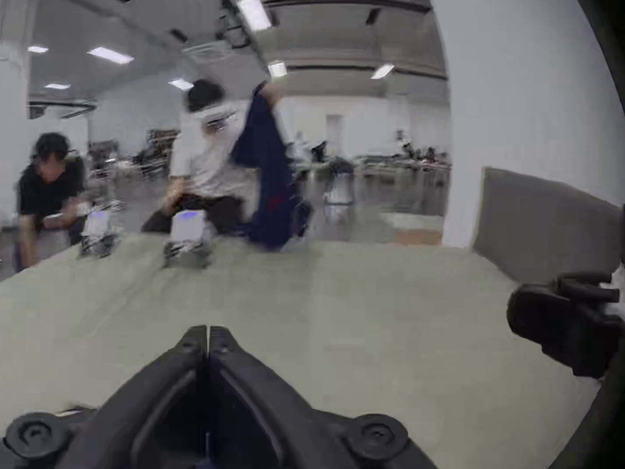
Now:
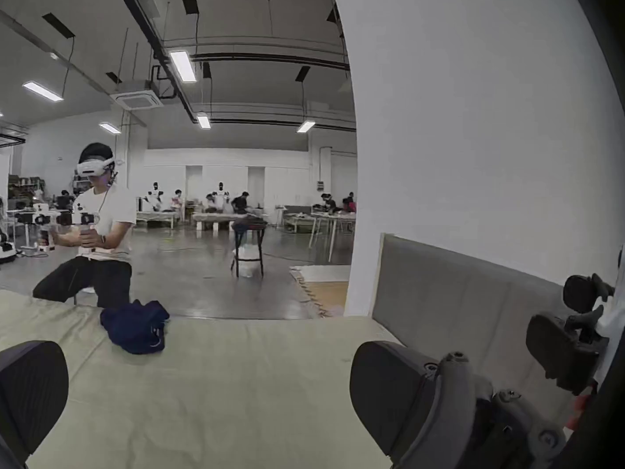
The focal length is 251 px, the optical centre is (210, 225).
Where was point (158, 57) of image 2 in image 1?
[227, 6]
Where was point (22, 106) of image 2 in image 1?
[87, 75]
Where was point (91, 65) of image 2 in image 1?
[155, 24]
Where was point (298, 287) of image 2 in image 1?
[389, 231]
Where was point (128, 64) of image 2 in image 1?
[192, 19]
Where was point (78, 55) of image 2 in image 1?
[139, 17]
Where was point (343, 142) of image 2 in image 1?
[420, 88]
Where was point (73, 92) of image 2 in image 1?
[140, 53]
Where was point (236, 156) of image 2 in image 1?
[313, 104]
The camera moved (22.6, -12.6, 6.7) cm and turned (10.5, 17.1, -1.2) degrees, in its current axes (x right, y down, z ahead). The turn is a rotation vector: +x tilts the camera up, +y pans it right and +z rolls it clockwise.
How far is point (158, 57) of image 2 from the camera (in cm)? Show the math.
Match in image 1: (227, 6)
Lens distortion: too large to triangulate
Depth by eye ≈ 391.9 cm
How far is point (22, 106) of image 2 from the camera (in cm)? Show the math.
Match in image 1: (87, 75)
Lens distortion: too large to triangulate
Depth by eye ≈ 799.4 cm
